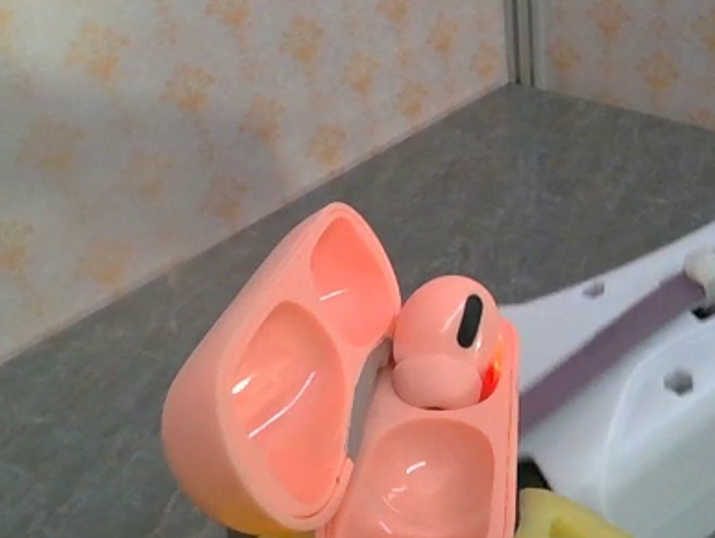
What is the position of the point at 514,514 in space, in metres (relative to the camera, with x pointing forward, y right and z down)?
(0.077, 0.017, 0.027)

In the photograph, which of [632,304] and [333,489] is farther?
[632,304]

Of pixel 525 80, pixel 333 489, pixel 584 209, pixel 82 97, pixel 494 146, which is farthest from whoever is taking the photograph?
pixel 525 80

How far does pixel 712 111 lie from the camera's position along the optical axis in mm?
852

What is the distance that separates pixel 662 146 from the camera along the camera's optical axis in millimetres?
794

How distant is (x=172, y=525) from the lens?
1.624 ft

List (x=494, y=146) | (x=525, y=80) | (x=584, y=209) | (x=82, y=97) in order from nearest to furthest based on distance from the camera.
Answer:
1. (x=82, y=97)
2. (x=584, y=209)
3. (x=494, y=146)
4. (x=525, y=80)

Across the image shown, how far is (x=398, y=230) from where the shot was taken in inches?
29.36

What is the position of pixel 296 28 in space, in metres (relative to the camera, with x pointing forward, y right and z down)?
(0.780, -0.064, -0.256)

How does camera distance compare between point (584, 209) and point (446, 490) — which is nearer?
point (446, 490)

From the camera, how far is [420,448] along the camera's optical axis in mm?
89

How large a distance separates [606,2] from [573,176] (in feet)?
0.893

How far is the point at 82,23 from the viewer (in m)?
0.640

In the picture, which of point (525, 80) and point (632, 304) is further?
point (525, 80)

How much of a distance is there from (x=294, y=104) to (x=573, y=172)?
0.316 metres

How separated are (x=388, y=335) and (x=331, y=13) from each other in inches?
29.77

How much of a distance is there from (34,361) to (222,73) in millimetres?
329

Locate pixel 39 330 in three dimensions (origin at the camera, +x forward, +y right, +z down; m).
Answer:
(0.704, -0.299, 0.058)

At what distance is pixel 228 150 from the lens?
0.776 metres

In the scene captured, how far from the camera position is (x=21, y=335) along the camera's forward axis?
69.6 centimetres

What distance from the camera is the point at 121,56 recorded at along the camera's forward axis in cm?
67.2

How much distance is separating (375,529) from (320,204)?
0.747 meters

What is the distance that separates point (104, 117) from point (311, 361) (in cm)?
65.2
